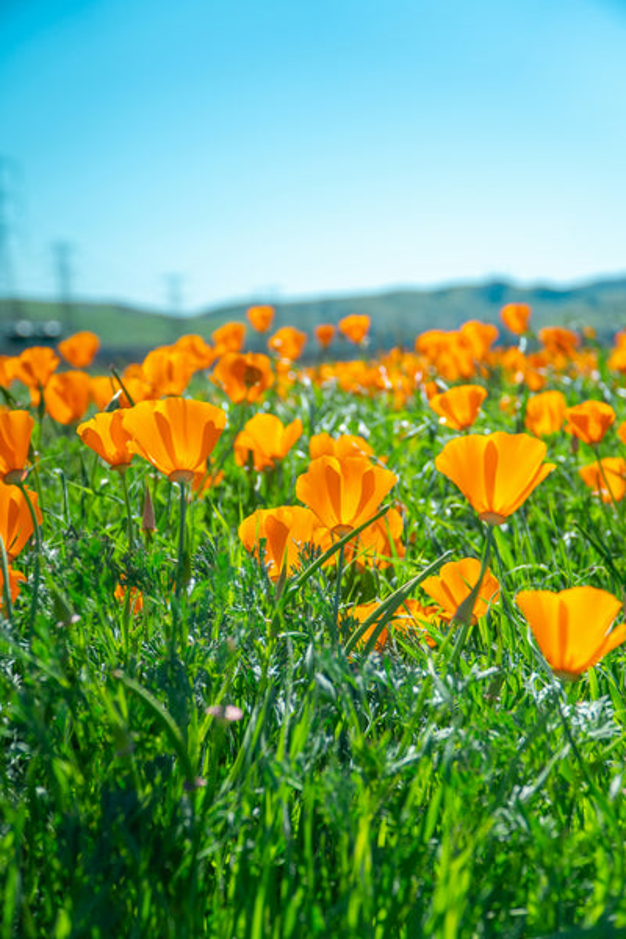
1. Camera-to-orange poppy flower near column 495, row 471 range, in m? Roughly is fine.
0.46
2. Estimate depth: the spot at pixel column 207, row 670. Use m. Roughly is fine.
0.43
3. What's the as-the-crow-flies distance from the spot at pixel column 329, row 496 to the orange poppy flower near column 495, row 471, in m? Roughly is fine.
0.08
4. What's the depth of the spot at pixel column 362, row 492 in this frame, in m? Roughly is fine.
0.47
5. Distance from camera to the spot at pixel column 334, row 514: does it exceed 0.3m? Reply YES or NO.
YES
